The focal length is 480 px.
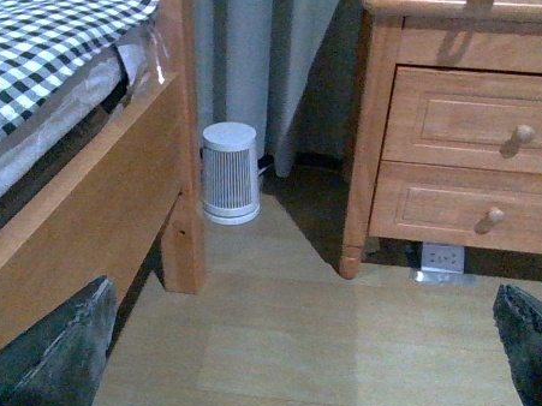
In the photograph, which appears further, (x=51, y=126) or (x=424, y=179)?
(x=424, y=179)

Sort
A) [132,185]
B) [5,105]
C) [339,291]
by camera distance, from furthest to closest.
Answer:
[339,291] → [132,185] → [5,105]

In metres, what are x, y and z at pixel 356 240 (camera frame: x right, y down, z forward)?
(0.146, 0.065, 0.830)

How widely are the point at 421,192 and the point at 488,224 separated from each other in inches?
4.79

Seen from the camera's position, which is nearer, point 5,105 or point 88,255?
point 5,105

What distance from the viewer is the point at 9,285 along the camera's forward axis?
0.276 metres

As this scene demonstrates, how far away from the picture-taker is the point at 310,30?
94.0 cm

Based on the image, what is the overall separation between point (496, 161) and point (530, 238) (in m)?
0.156

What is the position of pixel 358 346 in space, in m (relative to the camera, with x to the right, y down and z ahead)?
(0.139, 0.227, 0.764)

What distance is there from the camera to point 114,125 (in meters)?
0.453

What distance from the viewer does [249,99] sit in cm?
99.6

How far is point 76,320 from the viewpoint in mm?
83

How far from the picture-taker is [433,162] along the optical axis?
725mm

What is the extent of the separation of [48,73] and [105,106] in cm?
12.4

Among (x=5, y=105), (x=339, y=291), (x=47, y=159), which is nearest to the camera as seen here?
(x=5, y=105)

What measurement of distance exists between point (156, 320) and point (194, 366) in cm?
11.6

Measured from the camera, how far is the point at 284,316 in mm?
813

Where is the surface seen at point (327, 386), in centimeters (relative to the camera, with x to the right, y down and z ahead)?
(8.3, 26.9, 70.6)

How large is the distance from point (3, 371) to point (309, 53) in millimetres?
961

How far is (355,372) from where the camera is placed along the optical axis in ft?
2.375

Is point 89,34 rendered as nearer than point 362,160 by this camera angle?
Yes

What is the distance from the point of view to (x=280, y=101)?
1.015 metres

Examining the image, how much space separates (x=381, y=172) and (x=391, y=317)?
0.250m
